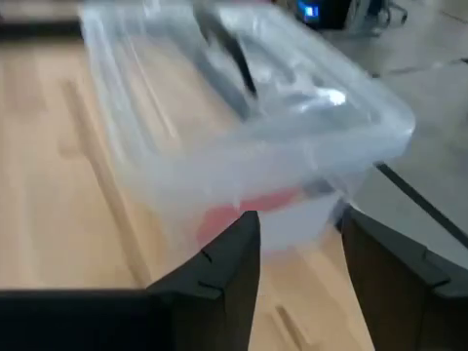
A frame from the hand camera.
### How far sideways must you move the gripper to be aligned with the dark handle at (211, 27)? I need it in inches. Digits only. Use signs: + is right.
-2.3

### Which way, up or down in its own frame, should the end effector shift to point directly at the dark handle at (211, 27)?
up

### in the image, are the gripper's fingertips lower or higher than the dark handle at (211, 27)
lower

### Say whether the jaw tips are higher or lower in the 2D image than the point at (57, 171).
lower

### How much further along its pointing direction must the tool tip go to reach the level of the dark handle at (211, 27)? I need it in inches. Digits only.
7.3

